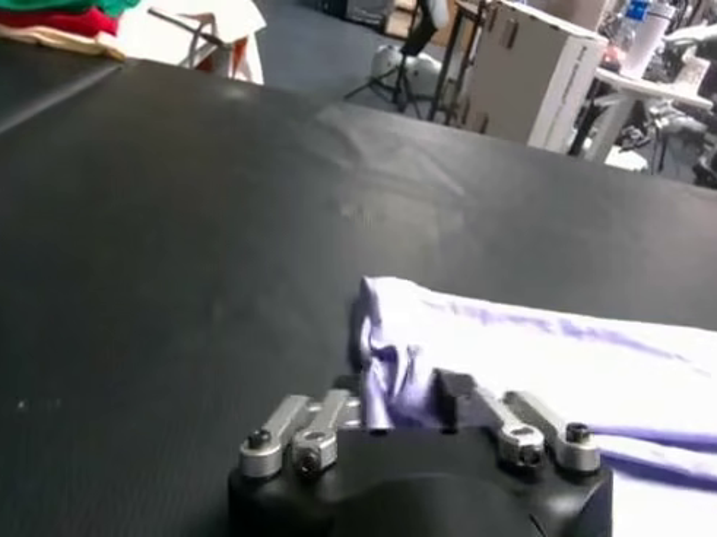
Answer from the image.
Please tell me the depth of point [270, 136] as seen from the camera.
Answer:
44.9 centimetres
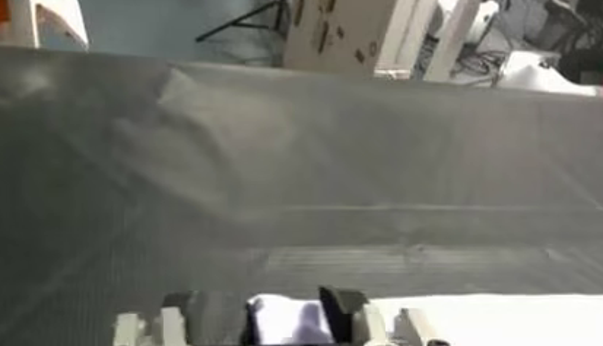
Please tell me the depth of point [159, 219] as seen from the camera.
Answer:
25.6 centimetres
